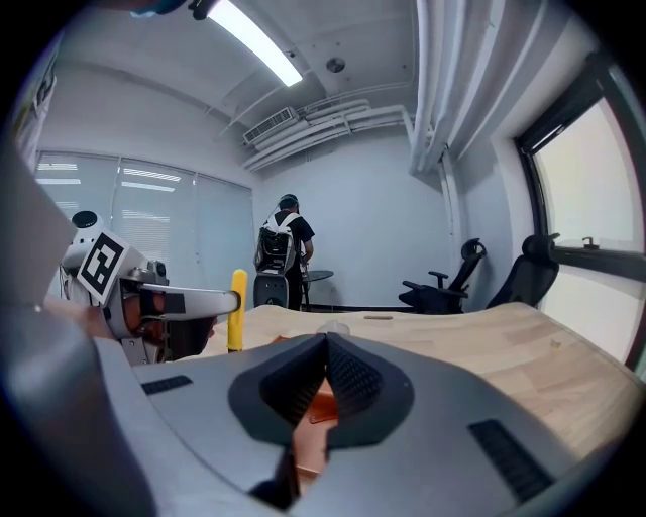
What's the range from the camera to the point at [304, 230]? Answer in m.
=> 1.37 meters
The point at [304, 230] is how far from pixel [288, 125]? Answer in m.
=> 1.77 meters
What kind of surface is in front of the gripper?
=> It is a light wooden tabletop.
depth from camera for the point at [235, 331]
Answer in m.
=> 0.16 meters
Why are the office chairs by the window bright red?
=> The office chairs by the window are actually black, not red.
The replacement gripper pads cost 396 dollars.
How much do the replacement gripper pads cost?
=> The replacement gripper pads cost 396 dollars.
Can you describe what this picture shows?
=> A wide-angle view over a gripper's dark jaws shows a room with a wooden table, another robotic device on the left, someone wearing a backpack in the background, and empty office chairs near a window.
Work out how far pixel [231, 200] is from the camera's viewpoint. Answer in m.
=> 2.24 meters
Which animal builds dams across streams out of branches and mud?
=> The beaver
